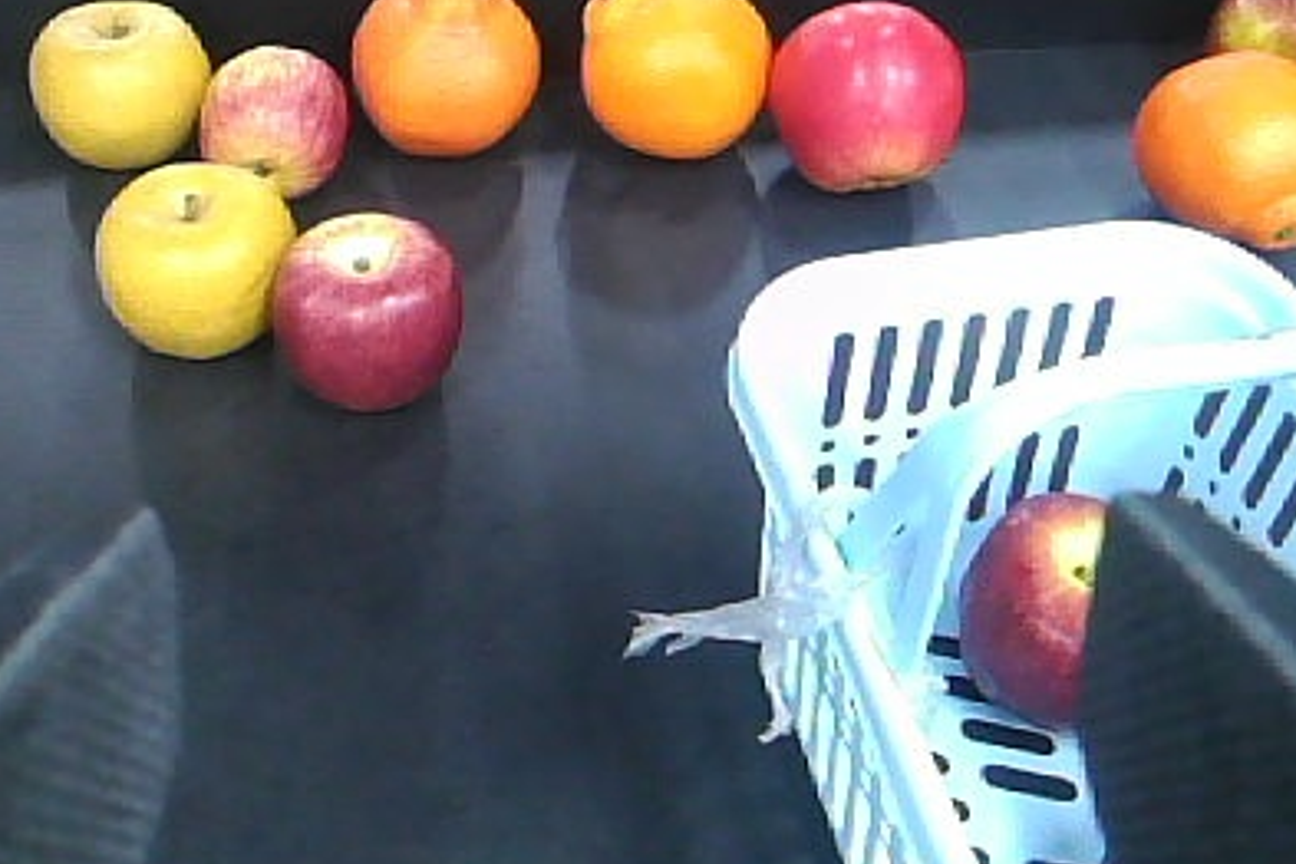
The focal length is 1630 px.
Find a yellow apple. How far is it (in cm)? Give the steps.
Location: (117, 64)
Endpoints: (31, 85), (206, 85)
Size in the image = 206 − 31 = 175 px
True size ≈ 7.7 cm
Distance from the camera = focal length × true size ÷ size in the image = 1630 × 7.7 ÷ 175 = 71.7 cm
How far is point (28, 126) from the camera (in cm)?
81.1
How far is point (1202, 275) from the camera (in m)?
0.560
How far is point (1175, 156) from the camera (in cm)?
76.3
